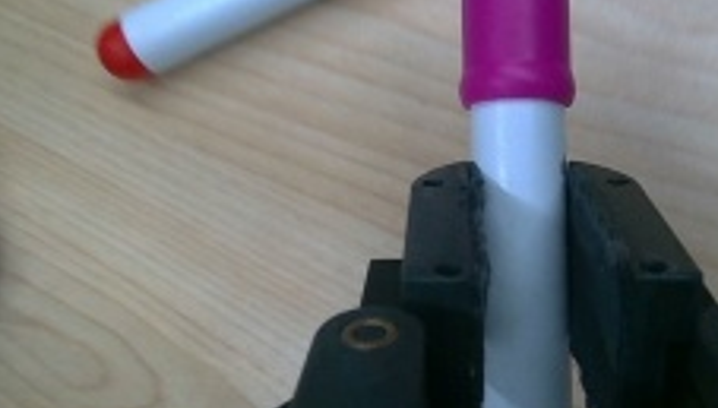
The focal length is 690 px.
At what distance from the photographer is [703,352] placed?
6.4cm

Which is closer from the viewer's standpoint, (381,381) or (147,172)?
(381,381)

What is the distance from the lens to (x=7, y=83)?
18.3 cm

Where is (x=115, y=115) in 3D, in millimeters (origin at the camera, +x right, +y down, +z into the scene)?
(-58, -22, 175)

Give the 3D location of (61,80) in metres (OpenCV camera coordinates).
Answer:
(-0.072, -0.031, 0.180)

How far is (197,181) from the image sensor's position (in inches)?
6.63

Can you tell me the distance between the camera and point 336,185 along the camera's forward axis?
16.0 cm

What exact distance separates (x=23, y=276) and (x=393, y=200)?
91 mm

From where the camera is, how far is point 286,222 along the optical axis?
0.162 meters

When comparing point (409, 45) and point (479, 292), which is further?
point (409, 45)

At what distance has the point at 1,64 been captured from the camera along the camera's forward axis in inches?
7.26

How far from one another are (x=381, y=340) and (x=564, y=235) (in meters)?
0.034

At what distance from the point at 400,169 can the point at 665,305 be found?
9.4 centimetres

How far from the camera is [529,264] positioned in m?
0.089

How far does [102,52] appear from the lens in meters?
0.162

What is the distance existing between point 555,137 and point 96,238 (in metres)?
0.121

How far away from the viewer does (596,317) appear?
0.078 meters

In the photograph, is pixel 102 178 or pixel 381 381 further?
pixel 102 178

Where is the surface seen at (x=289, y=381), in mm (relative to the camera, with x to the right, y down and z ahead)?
(-15, 39, 159)

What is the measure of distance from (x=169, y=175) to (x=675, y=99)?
118 millimetres

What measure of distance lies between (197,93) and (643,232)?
12.2 centimetres
